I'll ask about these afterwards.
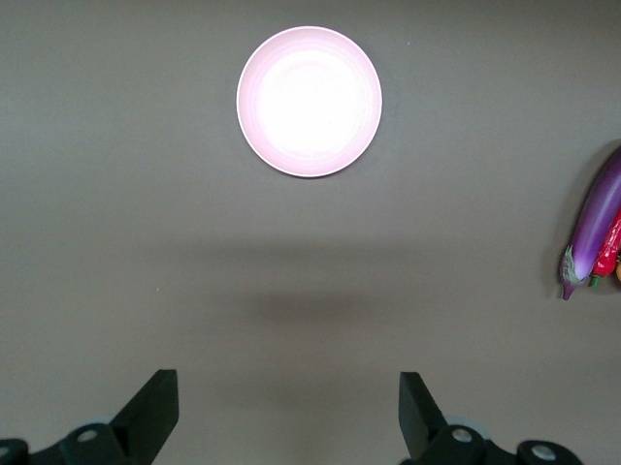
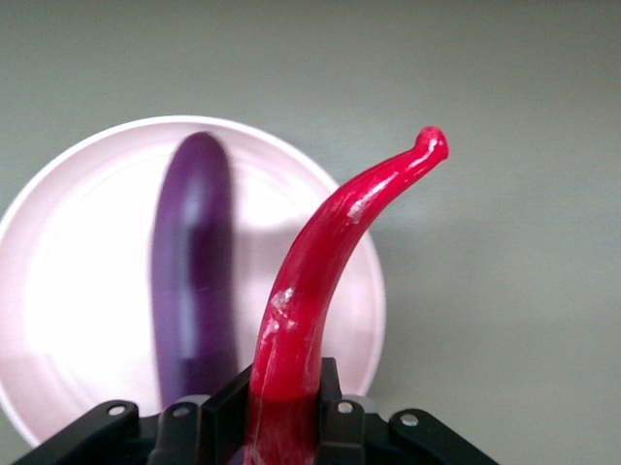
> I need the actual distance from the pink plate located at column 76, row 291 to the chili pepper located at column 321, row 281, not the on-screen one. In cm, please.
15.5 cm
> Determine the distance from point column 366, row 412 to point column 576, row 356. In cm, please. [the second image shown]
17.7 cm
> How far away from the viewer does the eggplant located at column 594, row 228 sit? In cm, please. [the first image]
52.8 cm
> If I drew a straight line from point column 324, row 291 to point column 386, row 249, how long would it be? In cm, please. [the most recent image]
10.9 cm
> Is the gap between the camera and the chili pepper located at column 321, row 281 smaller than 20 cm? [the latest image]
yes
